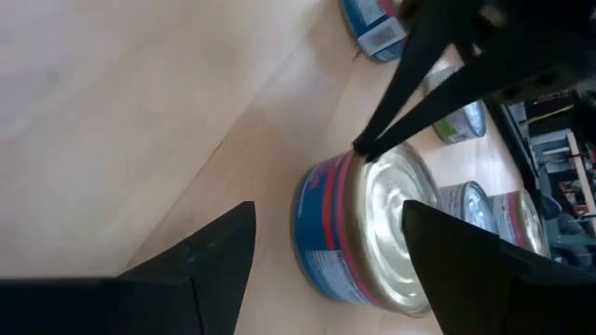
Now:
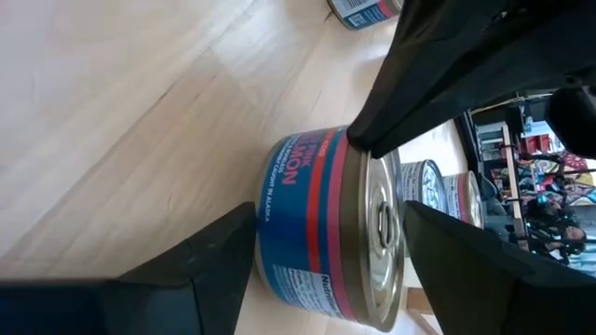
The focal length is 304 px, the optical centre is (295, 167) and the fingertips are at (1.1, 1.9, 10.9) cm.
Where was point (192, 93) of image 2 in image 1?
[242, 141]
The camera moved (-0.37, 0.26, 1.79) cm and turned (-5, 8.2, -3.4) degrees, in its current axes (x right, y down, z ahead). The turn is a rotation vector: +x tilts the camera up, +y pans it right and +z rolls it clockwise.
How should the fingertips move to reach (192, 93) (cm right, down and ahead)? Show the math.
In image 1: (242, 141)
Lens distortion: small
Corrected for the turn = (242, 141) rotated by (5, -8.2, 3.4) degrees = (197, 108)
Parallax in y = 108 − 93 = 15 px
Pixels from centre = 108 − 167 = -59 px
Depth = (focal length × move down − pixels from centre × move ahead) ÷ parallax = (304 × 0.26 − (-59) × 1.79) ÷ 15 = (79.04 − (-105.61)) ÷ 15 = 184.65 ÷ 15 = 12.3 cm
Right of the camera = (x − centre x) × depth ÷ focal length = (192 − 295) × 12.3 ÷ 304 = -4.2 cm
Down from the camera = (y − centre y) × depth ÷ focal length = (93 − 167) × 12.3 ÷ 304 = -3.0 cm
From the fingertips = (right, down, depth) − fingertips = (-4.2, -3.0, 12.3) − (1.1, 1.9, 10.9) = (-5.3, -4.9, 1.4) cm
Between the fingers? no
